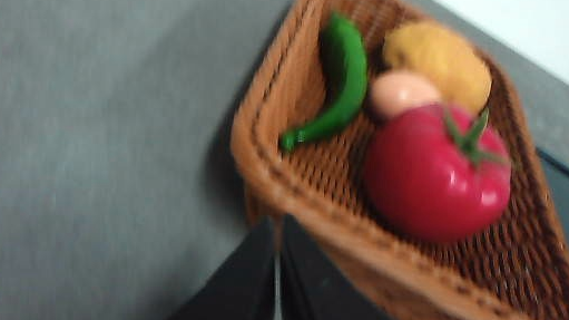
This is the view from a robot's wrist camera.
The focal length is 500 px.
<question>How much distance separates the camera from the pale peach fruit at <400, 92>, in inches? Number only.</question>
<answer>14.1</answer>
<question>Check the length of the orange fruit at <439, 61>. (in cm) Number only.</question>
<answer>9.1</answer>
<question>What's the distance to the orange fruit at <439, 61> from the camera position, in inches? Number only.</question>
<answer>15.3</answer>
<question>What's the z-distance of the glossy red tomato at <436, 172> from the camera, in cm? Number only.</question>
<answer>26.5</answer>
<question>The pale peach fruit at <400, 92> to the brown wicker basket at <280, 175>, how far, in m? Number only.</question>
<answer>0.176</answer>
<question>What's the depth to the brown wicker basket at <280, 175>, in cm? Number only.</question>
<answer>21.1</answer>
